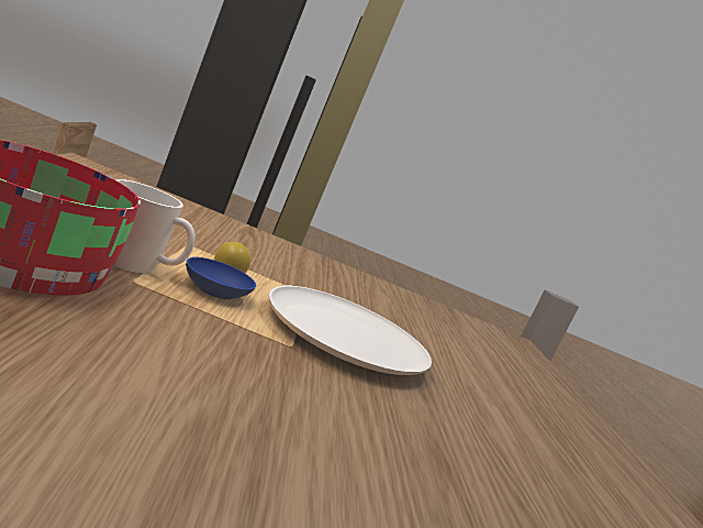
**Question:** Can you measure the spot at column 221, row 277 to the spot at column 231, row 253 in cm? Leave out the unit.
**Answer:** 4.3

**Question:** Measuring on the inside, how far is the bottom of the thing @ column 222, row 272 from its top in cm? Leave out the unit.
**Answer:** 2.2

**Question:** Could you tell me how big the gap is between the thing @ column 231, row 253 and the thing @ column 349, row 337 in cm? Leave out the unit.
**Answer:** 5.6

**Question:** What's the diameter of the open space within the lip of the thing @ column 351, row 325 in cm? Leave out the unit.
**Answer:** 25.4

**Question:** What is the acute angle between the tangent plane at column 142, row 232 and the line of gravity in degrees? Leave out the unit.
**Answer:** 3

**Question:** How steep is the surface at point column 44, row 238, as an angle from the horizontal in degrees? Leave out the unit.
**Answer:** 87

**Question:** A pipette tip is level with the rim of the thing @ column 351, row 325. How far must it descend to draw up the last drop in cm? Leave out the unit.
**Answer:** 1.7

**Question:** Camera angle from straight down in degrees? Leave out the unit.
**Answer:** 79

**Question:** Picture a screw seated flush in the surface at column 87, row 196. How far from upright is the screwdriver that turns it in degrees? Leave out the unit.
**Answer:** 88

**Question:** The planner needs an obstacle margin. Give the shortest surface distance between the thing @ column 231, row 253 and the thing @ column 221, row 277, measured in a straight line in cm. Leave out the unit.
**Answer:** 0.9

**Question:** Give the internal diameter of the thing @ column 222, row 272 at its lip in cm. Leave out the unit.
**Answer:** 9.8

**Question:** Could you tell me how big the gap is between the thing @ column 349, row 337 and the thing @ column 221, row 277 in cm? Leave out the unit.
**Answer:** 2.3

